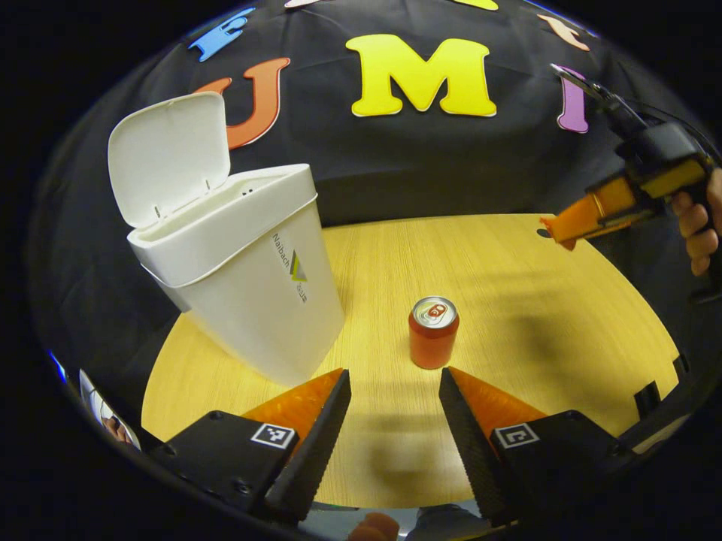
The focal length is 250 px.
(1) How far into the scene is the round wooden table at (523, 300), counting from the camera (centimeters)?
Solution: Looks like 36 cm.
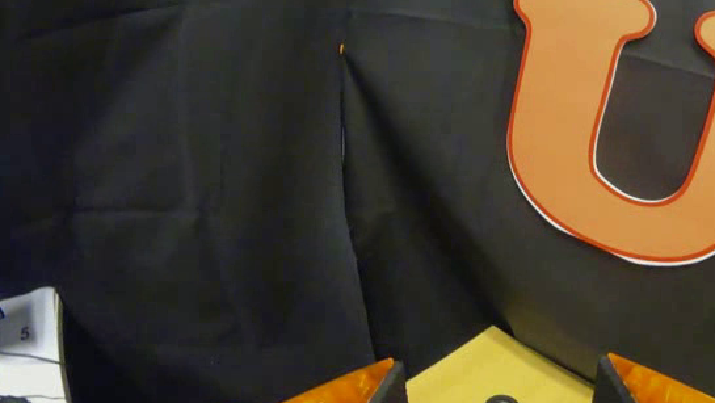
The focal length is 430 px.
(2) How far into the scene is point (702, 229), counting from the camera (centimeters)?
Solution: Looks like 27 cm.
